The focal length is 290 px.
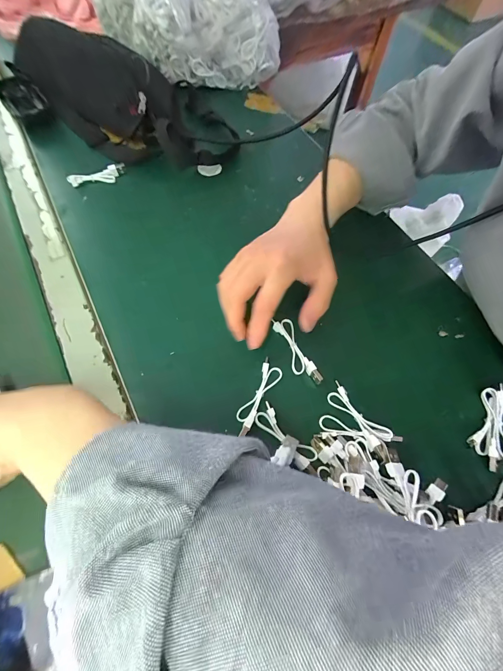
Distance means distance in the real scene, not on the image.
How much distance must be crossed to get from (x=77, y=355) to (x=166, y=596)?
10.28 inches

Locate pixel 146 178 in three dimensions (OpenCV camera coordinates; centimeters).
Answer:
(-14.6, -21.8, 40.3)

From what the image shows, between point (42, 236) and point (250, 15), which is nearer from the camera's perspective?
point (42, 236)

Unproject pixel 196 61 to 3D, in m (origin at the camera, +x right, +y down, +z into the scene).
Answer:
(-0.088, -0.434, 0.459)

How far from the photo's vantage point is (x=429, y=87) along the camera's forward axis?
0.310 m

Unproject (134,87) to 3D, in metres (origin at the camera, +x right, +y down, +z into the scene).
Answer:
(-0.189, -0.402, 0.468)

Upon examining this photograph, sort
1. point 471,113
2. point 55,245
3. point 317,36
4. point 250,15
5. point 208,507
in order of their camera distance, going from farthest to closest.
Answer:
point 317,36
point 250,15
point 55,245
point 471,113
point 208,507

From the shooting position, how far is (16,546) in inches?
9.13

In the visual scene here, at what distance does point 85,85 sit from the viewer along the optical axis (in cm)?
45.7

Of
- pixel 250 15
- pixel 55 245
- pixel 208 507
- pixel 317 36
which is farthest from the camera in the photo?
pixel 317 36

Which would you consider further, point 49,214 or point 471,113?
point 49,214

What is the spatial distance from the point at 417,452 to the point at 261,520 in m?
0.243

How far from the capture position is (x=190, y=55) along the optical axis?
0.451 meters

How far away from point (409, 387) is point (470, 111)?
0.268m

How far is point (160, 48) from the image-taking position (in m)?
0.436

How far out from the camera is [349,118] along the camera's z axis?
0.337m

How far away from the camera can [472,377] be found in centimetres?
30.3

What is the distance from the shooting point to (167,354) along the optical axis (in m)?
0.299

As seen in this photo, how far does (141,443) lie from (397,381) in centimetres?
27.9

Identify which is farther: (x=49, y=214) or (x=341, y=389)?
(x=49, y=214)

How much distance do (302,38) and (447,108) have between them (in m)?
0.676

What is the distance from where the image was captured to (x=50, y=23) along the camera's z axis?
1.302 ft

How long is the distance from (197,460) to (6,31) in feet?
2.753
